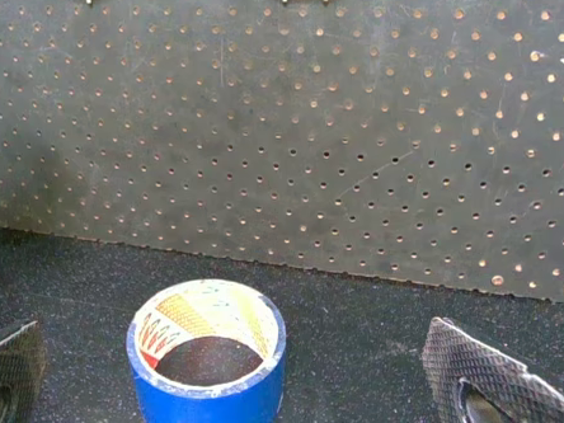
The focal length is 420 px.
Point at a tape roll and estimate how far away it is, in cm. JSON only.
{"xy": [207, 327], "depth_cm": 28.9}
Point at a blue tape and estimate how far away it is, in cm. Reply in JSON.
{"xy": [174, 403], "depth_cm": 20.3}
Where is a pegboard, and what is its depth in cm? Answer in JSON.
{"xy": [388, 135], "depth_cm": 31.2}
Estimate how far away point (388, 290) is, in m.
0.343
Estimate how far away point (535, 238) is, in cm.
31.3
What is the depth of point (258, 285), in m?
0.350
